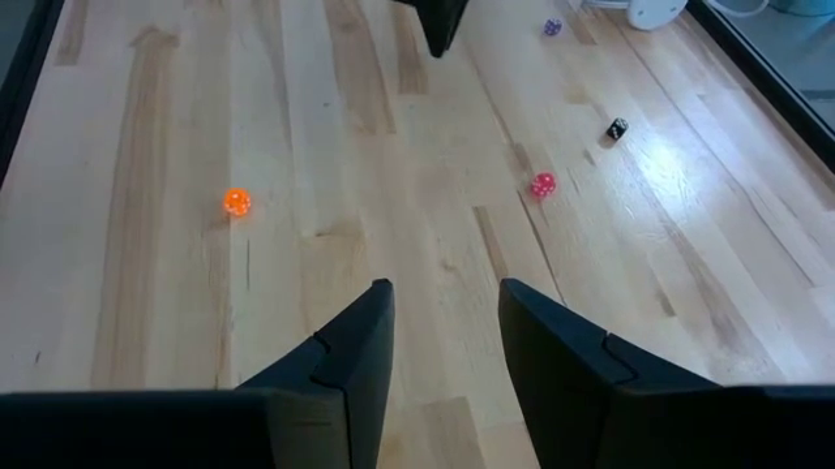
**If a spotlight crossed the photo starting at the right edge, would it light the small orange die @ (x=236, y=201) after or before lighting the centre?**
after

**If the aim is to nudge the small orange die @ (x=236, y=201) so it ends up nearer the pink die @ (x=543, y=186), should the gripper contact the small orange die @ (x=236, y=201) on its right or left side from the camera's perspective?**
left

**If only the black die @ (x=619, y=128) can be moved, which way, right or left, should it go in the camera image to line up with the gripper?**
left

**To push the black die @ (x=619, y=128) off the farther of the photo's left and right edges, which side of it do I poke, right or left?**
right

